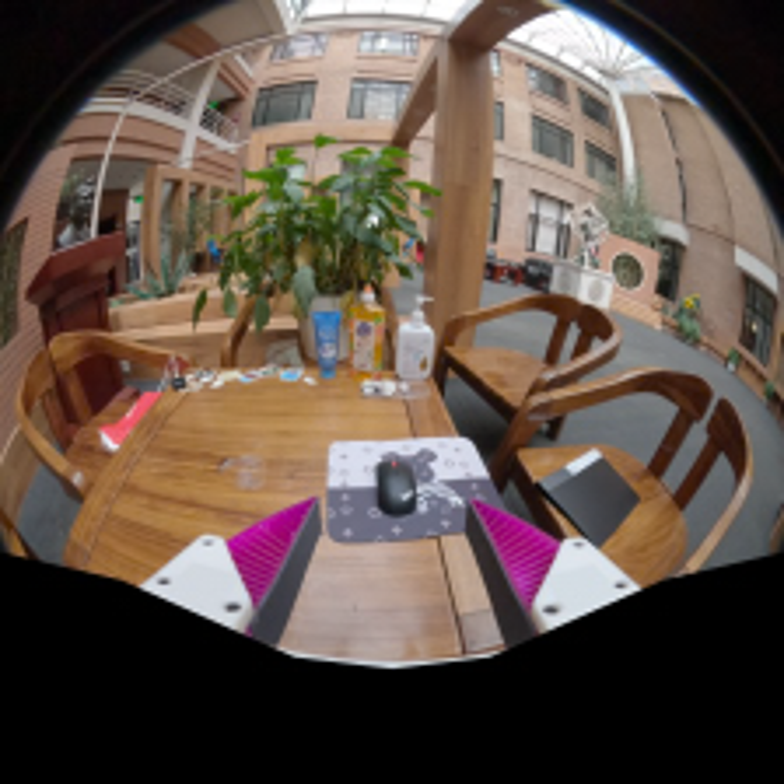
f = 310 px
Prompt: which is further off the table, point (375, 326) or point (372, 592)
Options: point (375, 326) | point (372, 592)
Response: point (375, 326)

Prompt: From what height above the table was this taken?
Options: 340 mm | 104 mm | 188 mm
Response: 340 mm

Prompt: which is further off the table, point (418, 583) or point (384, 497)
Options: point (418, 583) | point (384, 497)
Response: point (384, 497)

